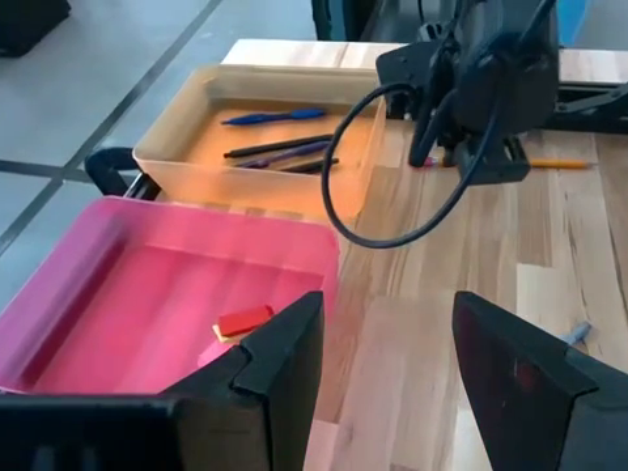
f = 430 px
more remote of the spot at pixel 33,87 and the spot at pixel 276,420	The spot at pixel 33,87
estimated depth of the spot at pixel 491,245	0.40 m
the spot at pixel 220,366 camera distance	0.07 m
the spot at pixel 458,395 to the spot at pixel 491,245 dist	0.15 m
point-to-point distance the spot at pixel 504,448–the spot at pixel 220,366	0.05 m
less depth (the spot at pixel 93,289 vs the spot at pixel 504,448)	The spot at pixel 504,448
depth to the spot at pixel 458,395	0.32 m
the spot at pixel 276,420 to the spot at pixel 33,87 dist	3.20 m
